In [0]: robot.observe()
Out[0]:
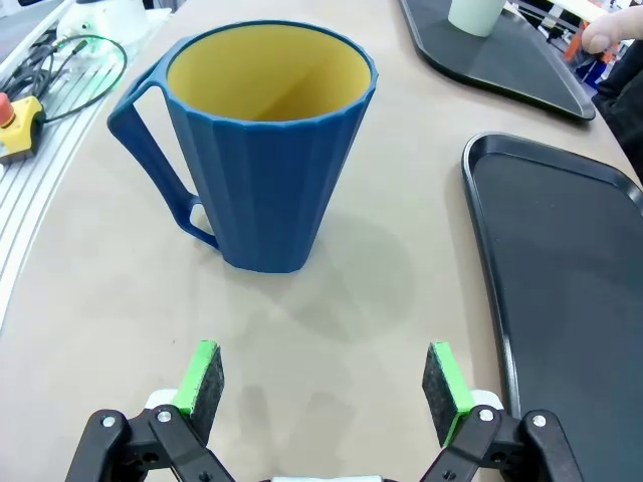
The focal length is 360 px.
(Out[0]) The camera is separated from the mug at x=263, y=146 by 107 mm.
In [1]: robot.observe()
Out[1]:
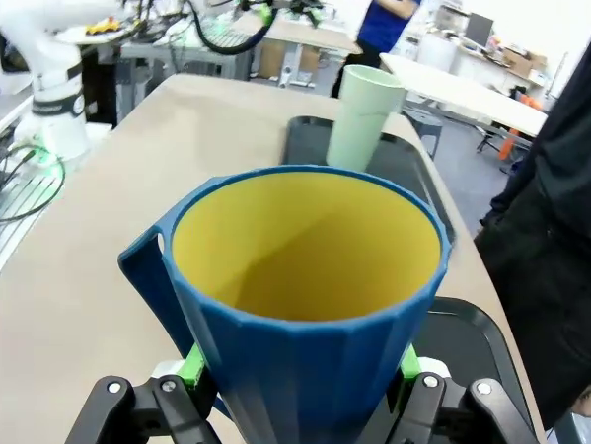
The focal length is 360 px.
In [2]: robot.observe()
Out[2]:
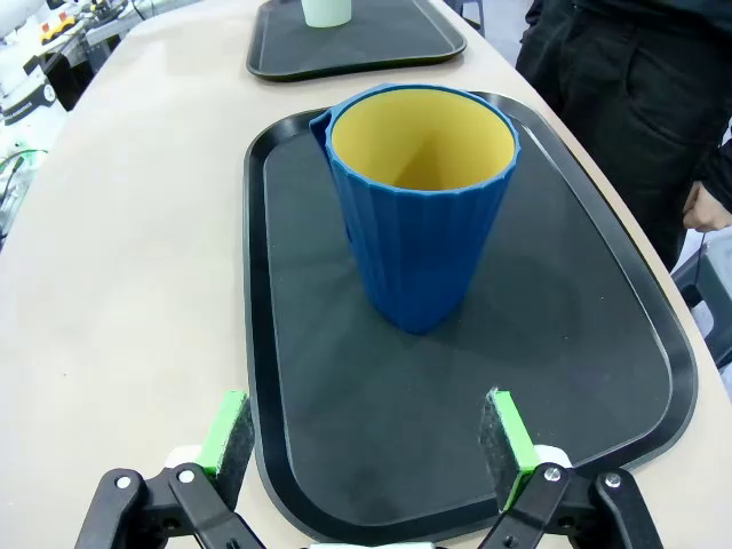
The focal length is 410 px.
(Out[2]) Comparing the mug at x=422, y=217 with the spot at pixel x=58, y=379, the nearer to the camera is the mug at x=422, y=217.
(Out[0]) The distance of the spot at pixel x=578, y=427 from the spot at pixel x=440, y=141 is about 244 mm.
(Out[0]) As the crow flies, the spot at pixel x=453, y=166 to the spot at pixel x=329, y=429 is 214 mm.
